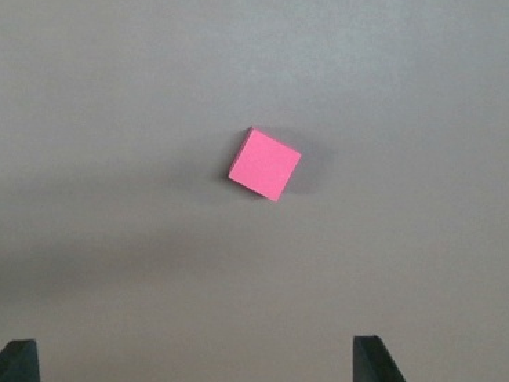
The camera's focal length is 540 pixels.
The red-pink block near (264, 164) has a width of 6.2 centimetres.
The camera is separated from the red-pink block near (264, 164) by 58.3 centimetres.
